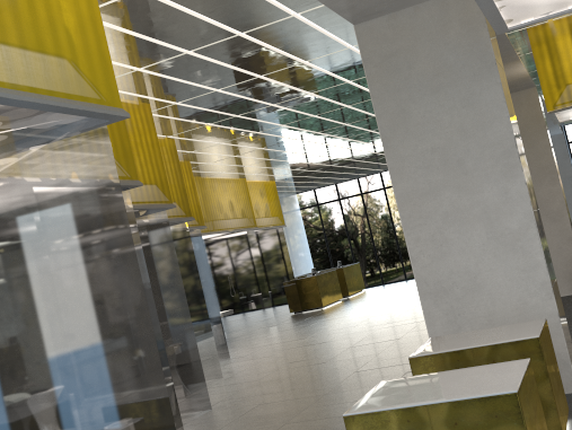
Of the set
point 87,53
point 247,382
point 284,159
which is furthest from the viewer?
point 284,159

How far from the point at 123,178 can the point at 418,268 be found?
4160 mm

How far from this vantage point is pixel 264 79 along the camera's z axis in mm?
18974

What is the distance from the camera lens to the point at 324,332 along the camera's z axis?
100ft

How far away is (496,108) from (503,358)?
4137 mm

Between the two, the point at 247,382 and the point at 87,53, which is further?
the point at 247,382

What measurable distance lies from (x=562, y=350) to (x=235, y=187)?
24.5 metres

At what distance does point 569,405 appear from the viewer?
1241cm

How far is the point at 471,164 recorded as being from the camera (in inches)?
530

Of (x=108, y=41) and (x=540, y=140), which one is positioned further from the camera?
(x=540, y=140)

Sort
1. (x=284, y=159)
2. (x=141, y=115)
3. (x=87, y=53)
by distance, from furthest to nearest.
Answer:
(x=284, y=159) > (x=141, y=115) > (x=87, y=53)

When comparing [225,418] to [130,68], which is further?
[225,418]

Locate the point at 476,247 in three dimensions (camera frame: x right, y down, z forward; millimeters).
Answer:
(2419, 444, 13465)

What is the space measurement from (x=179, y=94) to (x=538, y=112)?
11.8 meters

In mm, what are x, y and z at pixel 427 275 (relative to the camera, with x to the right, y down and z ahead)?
(1827, 831, 13642)

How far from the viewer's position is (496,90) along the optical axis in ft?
43.8

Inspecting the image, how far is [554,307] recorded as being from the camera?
521 inches

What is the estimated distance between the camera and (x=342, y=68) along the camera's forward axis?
19951mm

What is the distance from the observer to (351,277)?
4946cm

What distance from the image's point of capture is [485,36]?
1339 centimetres

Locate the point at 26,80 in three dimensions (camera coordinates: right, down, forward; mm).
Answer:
(-1767, -934, 6471)

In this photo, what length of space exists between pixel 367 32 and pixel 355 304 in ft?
94.3

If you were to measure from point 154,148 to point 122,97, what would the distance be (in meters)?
1.33
